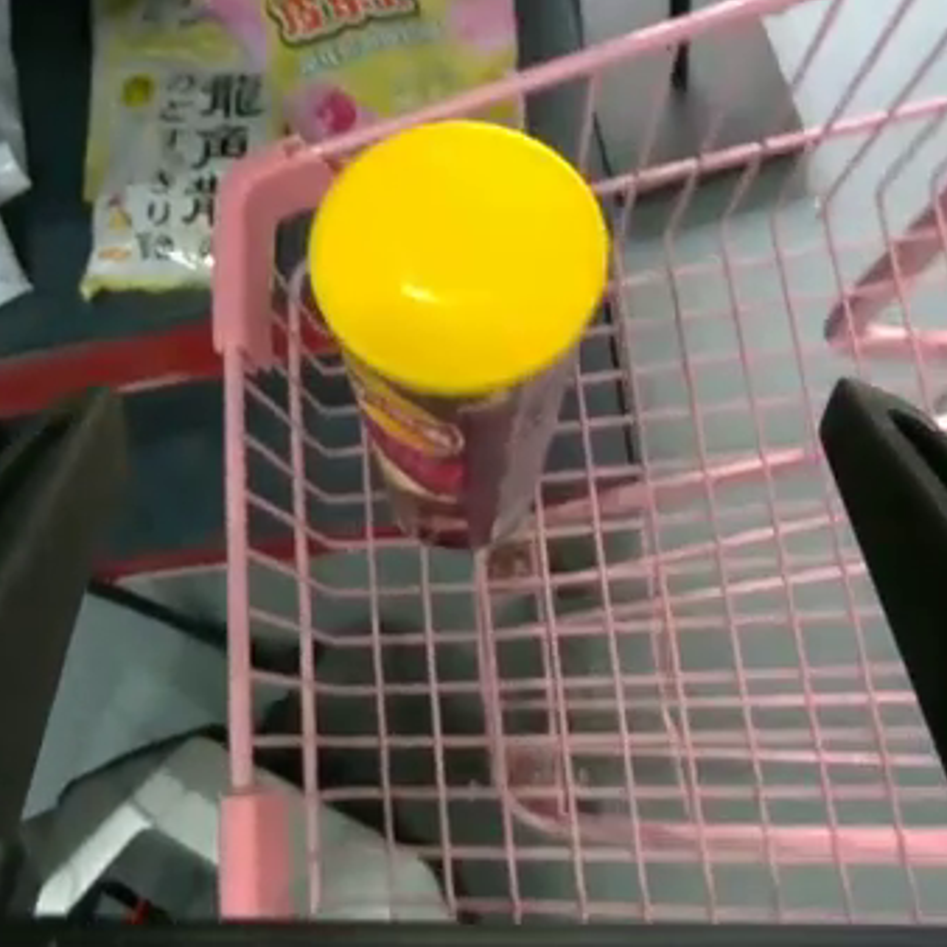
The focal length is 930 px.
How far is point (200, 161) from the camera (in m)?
0.574
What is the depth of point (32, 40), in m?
0.665
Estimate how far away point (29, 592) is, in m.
0.093
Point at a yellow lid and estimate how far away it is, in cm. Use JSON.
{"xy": [460, 228], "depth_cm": 20.2}
